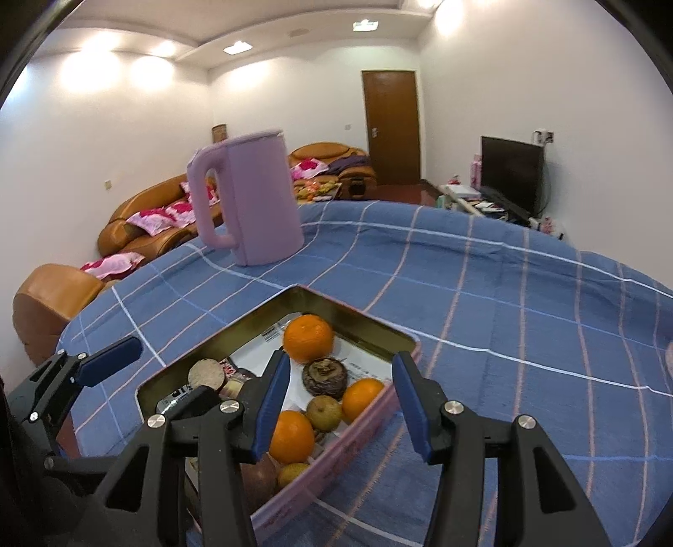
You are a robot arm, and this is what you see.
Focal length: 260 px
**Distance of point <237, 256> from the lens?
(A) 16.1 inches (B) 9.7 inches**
(A)

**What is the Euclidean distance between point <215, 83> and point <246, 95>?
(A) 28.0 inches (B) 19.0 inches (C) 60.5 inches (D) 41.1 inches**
(A)

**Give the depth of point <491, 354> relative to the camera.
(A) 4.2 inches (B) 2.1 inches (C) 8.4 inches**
(C)

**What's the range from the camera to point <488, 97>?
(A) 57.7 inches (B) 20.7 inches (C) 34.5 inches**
(A)

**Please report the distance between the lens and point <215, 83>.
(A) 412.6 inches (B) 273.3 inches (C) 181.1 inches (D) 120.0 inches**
(D)

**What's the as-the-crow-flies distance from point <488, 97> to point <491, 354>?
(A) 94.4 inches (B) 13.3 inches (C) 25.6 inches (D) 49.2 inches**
(A)

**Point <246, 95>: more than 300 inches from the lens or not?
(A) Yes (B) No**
(B)

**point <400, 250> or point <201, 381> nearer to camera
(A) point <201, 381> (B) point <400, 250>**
(A)

